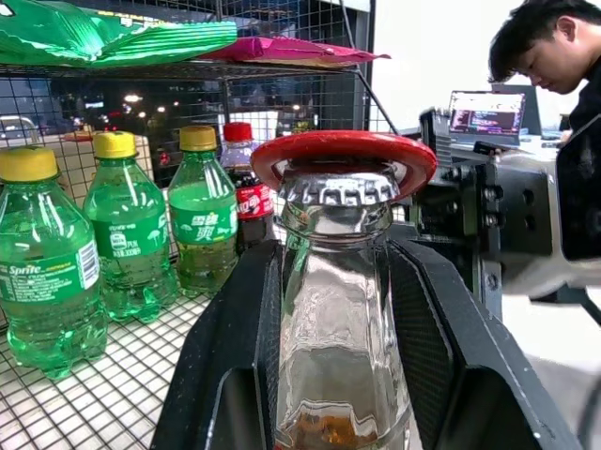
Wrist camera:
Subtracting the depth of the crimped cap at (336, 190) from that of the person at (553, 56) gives 0.799 m.
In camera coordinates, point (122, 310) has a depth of 0.315 m.
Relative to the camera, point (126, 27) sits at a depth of 0.168 m.
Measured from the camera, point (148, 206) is 0.295 m away.
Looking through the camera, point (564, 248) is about 0.146 m away.
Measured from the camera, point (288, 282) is 0.091 m away.
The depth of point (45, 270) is 0.227 m.
